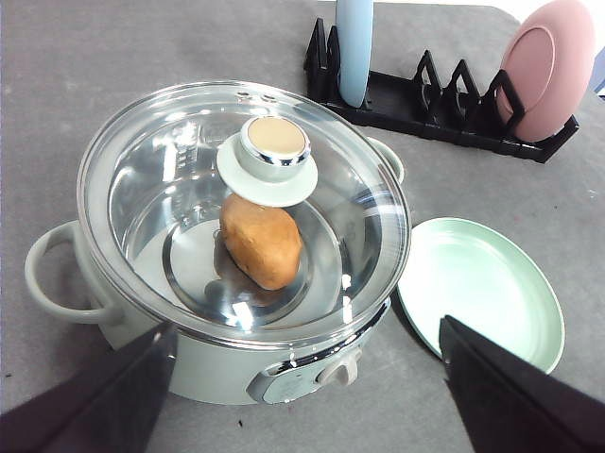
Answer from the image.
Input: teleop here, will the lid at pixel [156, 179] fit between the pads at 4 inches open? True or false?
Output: False
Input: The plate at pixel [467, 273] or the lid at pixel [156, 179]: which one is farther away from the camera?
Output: The plate
